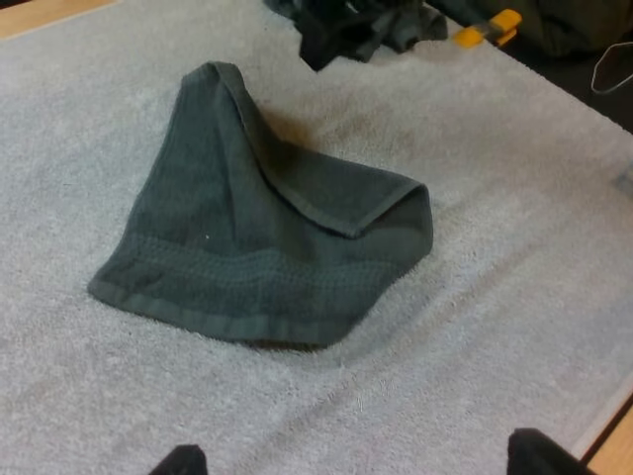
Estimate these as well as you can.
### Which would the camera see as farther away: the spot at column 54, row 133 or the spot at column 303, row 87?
The spot at column 303, row 87.

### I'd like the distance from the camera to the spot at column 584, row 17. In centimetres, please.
95.5 cm.

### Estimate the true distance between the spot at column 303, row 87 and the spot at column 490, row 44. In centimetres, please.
25.3 cm.

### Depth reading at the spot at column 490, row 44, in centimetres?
71.3 cm.

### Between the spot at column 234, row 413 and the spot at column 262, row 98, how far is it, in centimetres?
31.6 cm.

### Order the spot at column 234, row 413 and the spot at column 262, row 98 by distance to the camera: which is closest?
The spot at column 234, row 413.

